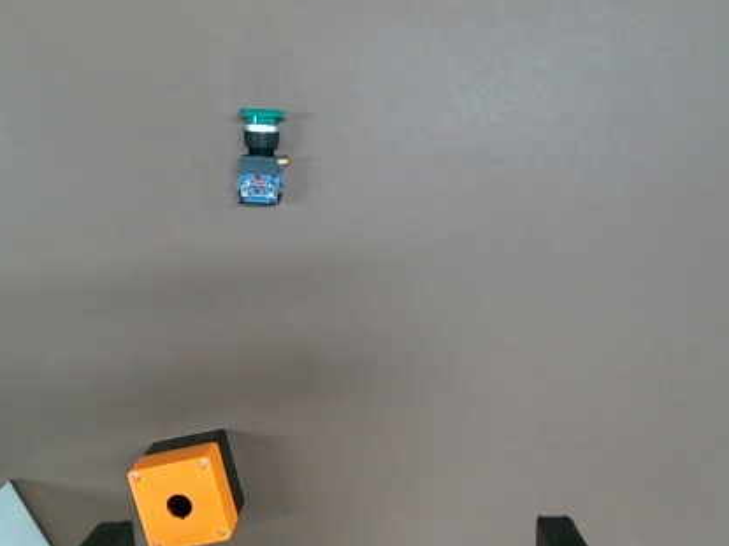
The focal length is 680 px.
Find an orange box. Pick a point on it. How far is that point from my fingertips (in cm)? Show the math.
Where the fingertips would meet: pixel (337, 531), depth: about 16.4 cm
Orange box: pixel (185, 483), depth: about 57.4 cm
Ahead = object depth - fingertip depth = 57.4 - 16.4 = 41.0 cm
Right of the fingertips: about -15.6 cm
Down from the fingertips: about 11.0 cm
Distance = sqrt(ahead^2 + right^2 + down^2) = sqrt(41.0^2 + (-15.6)^2 + 11.0^2) = 45.2 cm
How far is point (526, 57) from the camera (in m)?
0.57
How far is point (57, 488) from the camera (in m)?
0.64
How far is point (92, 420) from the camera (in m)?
0.63
